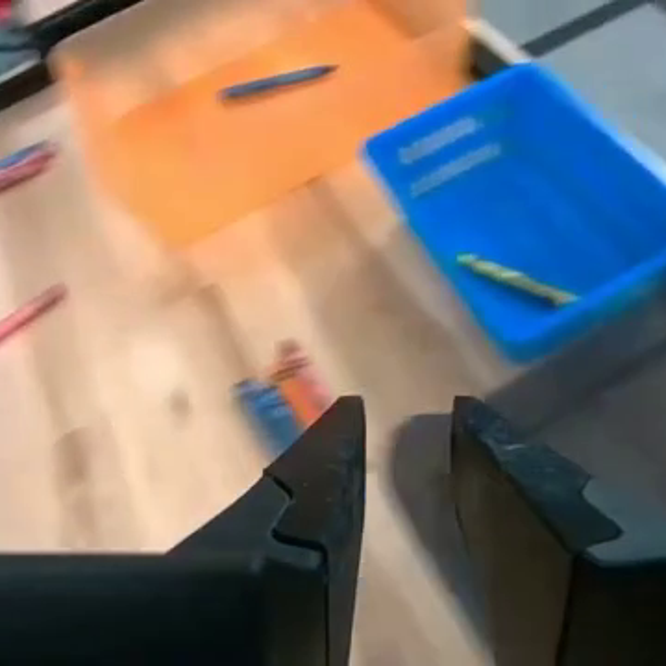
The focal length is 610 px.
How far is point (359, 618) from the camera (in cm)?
26.9
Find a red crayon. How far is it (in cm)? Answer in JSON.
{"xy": [36, 308], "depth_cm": 40.2}
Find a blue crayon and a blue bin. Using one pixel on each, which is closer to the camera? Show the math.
Blue crayon: at (261, 400), depth ≈ 32.8 cm
Blue bin: at (524, 187), depth ≈ 36.9 cm
Compare the depths: 32.8 < 36.9
Closer: blue crayon
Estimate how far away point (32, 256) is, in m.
0.429
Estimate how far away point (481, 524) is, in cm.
8.8
